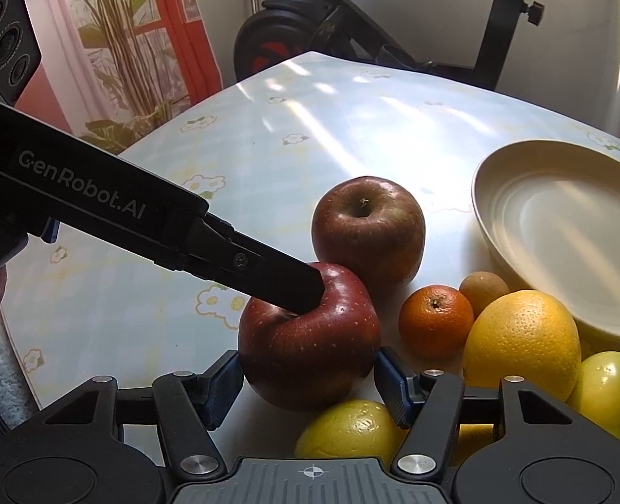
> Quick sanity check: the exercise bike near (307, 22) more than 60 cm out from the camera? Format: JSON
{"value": true}
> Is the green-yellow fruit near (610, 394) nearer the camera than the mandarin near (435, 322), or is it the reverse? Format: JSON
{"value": "green-yellow fruit"}
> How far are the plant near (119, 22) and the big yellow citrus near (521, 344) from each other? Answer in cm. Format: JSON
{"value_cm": 83.7}
